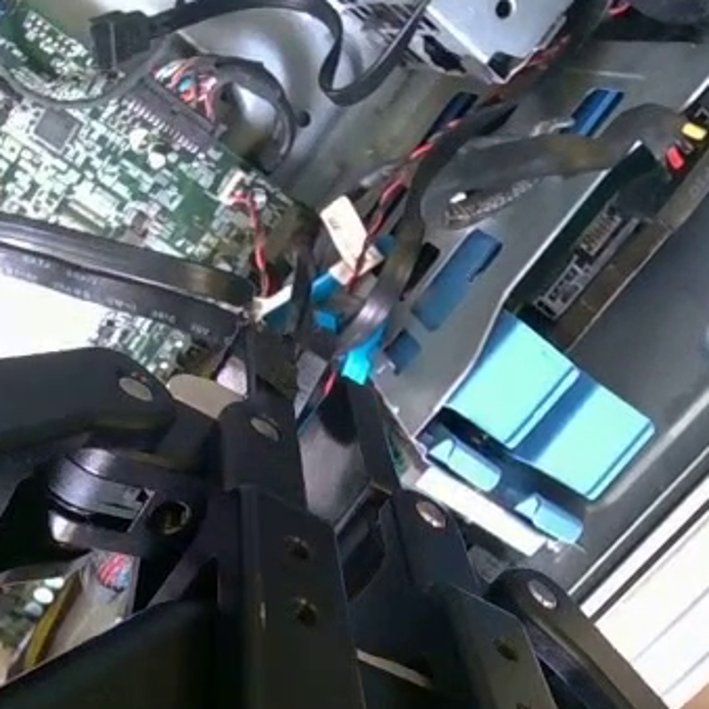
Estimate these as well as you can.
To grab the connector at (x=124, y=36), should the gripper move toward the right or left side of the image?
left
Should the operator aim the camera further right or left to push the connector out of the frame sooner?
right
